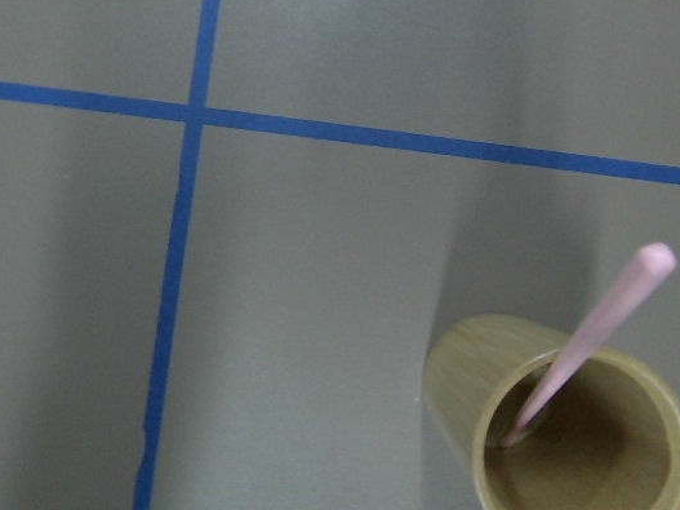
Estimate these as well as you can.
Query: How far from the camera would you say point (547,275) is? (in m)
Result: approximately 0.344 m
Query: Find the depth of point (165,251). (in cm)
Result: approximately 34.0 cm
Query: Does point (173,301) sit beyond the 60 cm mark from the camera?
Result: no
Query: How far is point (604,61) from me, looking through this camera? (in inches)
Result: approximately 13.5 in
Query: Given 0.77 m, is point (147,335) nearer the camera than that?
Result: yes
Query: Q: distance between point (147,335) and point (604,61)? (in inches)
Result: approximately 12.0 in
